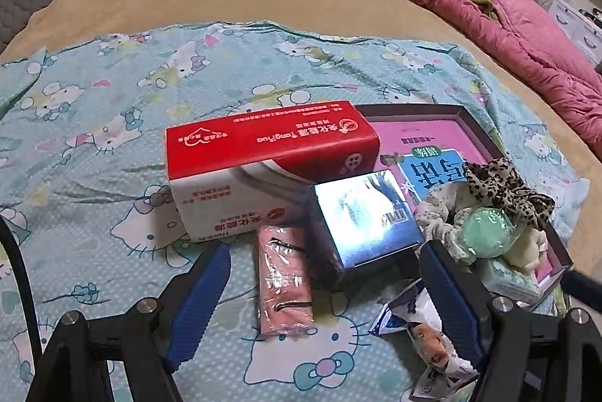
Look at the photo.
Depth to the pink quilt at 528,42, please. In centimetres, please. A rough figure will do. 73 centimetres
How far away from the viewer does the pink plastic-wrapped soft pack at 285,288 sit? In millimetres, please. 219 millimetres
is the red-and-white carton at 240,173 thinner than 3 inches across nope
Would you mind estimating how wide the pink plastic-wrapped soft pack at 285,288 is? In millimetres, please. 40 millimetres
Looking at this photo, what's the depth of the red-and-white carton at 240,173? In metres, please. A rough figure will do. 0.21 metres
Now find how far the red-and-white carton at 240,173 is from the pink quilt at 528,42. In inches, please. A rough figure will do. 38 inches
